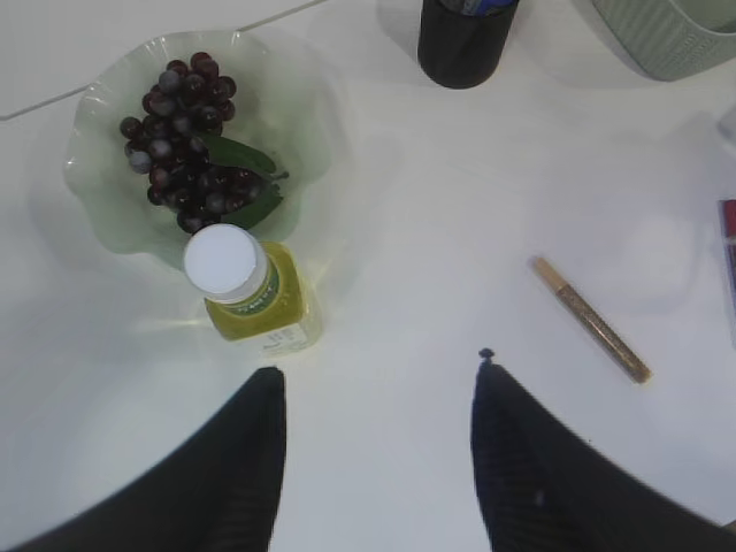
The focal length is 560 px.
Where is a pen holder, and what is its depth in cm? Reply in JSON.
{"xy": [462, 39], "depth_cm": 47.8}
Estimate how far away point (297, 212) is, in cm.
47.3
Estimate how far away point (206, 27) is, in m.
0.572
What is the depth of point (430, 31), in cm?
49.6
